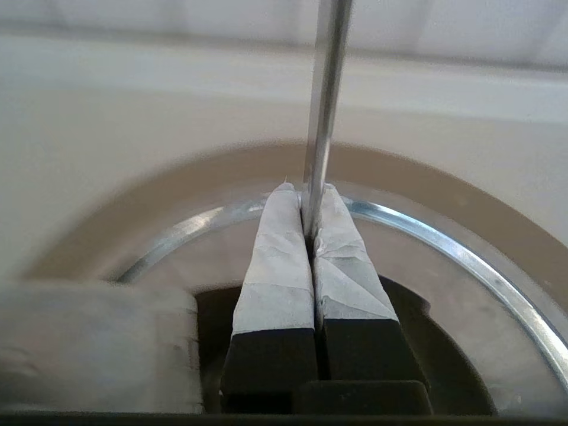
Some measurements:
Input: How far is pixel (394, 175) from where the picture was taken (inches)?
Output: approximately 9.2 inches
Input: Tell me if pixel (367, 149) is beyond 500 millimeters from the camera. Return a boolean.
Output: false
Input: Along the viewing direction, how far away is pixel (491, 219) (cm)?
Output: approximately 22.3 centimeters
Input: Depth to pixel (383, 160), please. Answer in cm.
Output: approximately 24.1 centimeters
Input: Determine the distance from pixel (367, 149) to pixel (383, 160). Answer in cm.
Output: approximately 1.3 centimeters
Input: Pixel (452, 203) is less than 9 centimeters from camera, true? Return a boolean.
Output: false
